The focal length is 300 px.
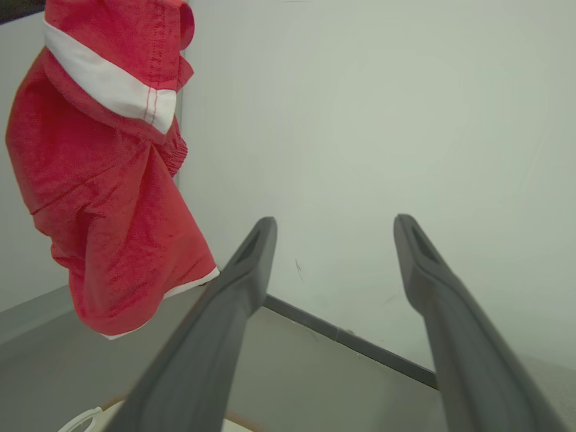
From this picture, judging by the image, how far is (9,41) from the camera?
1.944ft

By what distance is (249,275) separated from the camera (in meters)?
0.084

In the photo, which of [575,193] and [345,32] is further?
[345,32]

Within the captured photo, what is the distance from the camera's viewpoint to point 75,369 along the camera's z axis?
69.3 cm

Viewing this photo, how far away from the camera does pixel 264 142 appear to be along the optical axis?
85.4cm

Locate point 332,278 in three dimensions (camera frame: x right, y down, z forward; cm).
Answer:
(12.8, 17.9, 84.8)

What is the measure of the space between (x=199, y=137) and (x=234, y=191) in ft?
0.686

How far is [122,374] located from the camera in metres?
0.700

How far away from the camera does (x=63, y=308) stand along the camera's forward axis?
2.810ft

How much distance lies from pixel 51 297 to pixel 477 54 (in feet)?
3.883

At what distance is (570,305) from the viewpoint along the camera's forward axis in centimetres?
55.8

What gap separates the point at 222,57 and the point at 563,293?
102.6 centimetres

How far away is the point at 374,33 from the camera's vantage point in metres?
0.635

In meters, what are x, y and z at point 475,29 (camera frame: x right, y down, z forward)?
(0.366, -0.367, 0.537)

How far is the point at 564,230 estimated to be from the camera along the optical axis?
535mm

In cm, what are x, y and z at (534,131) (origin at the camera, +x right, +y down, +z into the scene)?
(47.9, -16.5, 52.6)

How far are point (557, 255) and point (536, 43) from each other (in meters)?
0.421

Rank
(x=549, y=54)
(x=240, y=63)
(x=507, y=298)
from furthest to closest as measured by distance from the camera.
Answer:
(x=240, y=63) → (x=507, y=298) → (x=549, y=54)

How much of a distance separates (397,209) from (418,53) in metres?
0.344

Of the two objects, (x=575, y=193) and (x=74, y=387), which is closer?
(x=575, y=193)

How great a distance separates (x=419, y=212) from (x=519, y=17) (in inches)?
16.66

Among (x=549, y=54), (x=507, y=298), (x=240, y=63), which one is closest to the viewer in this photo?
(x=549, y=54)

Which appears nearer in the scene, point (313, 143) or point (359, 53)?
point (359, 53)
